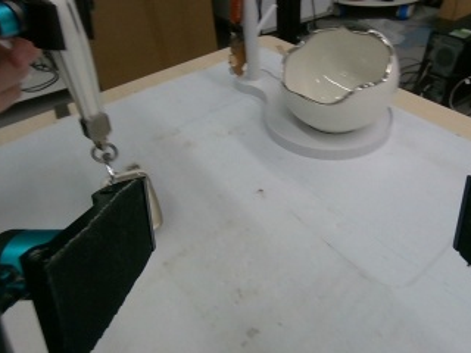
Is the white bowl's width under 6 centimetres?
No.
